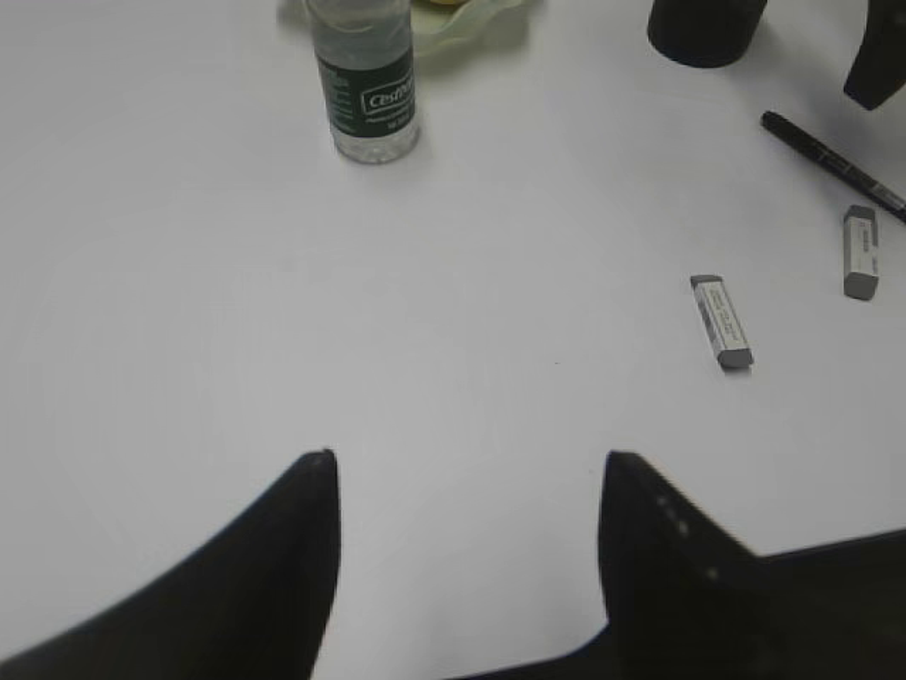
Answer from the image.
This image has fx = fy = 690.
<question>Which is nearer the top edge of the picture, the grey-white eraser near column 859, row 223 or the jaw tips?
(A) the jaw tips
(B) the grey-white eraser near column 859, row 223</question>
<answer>B</answer>
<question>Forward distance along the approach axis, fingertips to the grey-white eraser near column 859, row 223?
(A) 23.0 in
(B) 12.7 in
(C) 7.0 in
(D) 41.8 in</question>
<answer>B</answer>
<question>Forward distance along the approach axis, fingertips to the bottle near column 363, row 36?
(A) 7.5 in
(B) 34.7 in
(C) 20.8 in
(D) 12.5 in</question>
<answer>D</answer>
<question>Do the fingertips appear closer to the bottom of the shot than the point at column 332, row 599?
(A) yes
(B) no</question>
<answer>B</answer>
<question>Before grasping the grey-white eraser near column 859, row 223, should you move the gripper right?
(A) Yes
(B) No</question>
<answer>A</answer>
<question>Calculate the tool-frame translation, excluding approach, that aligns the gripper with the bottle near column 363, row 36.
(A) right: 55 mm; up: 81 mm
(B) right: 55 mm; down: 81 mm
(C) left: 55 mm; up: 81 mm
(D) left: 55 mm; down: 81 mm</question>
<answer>C</answer>
